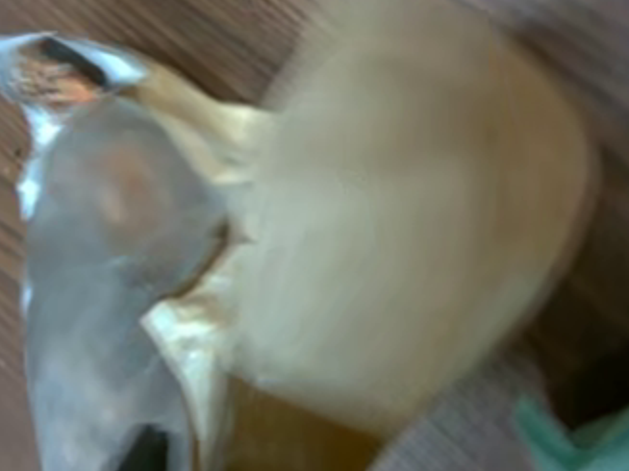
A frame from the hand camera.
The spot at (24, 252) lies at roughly 23.3 centimetres from the camera.
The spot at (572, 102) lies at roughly 15.9 centimetres from the camera.
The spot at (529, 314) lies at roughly 17.3 centimetres from the camera.
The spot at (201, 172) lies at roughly 18.8 centimetres from the camera.
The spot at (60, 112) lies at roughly 20.5 centimetres from the camera.
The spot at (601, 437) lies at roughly 14.9 centimetres from the camera.
